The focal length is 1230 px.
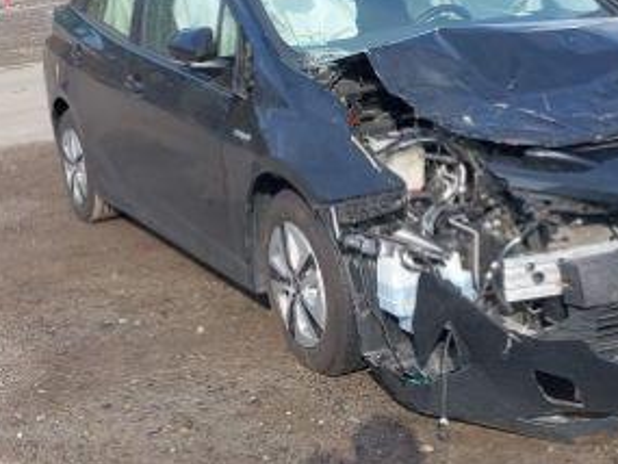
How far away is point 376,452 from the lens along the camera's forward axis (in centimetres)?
422

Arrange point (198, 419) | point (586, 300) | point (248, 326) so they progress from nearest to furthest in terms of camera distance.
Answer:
1. point (586, 300)
2. point (198, 419)
3. point (248, 326)

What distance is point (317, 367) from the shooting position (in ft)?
15.6

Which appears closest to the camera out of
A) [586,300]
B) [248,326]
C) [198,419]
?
[586,300]

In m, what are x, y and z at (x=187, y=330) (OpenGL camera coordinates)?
(-0.55, -0.44, -5.57)

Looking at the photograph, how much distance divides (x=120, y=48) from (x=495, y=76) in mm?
2480

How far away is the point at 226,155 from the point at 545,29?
4.64 ft

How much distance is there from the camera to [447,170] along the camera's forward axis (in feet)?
14.3

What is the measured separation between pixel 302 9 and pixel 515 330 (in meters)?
2.00

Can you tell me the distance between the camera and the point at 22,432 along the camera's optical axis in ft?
15.4

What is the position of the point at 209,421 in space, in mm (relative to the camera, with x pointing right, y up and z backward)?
(-371, -705, -4624)

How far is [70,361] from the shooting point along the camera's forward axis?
5365mm

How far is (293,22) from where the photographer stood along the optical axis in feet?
17.1

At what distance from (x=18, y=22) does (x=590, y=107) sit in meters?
20.3

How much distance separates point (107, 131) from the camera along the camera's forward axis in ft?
21.6

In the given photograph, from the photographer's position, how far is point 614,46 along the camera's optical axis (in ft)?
15.5

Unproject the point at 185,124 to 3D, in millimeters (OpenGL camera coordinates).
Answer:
(-554, 482, -5529)

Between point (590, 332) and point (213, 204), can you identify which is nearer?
point (590, 332)

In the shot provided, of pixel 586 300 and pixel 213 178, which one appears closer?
pixel 586 300

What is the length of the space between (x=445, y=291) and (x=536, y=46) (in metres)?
1.30

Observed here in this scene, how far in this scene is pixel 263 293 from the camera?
5131 mm

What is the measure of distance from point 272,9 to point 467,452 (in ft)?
6.97

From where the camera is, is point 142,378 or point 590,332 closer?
point 590,332
